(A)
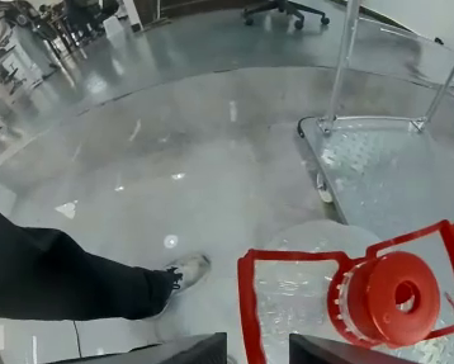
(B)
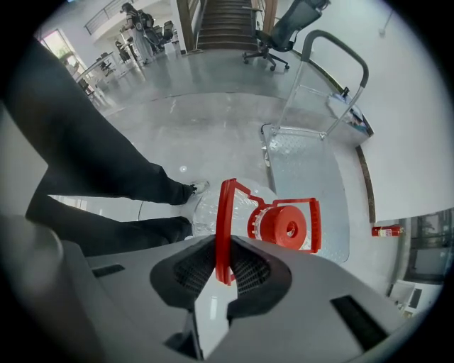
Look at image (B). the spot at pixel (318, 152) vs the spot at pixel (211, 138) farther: the spot at pixel (211, 138)
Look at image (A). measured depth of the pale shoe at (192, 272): 22.0 inches
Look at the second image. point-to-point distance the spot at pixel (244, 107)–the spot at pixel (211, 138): 15.9 inches
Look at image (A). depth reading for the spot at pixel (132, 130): 37.5 inches
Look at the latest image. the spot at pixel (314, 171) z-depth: 23.8 inches
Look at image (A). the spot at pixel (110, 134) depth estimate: 37.5 inches
